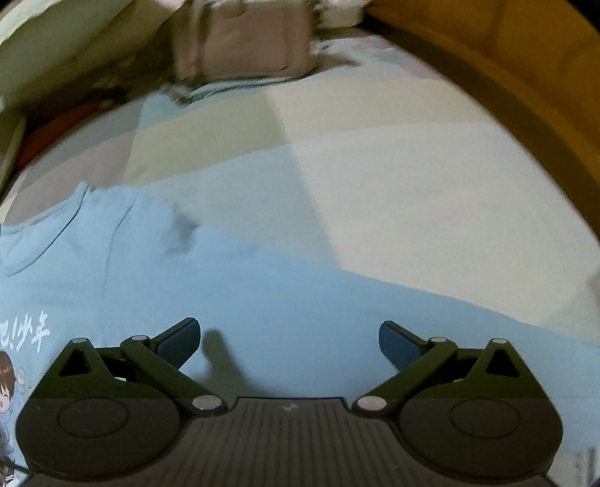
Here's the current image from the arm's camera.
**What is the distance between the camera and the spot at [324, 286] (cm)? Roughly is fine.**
The spot at [324, 286] sits about 18cm away.

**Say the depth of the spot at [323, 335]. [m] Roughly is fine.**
Close to 0.16m.

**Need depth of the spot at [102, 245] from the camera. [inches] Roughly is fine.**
About 8in from the camera.

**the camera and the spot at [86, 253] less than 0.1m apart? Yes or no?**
no

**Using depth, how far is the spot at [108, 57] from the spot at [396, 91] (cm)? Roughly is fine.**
Looks like 51cm.

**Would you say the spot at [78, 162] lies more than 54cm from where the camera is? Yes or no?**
no

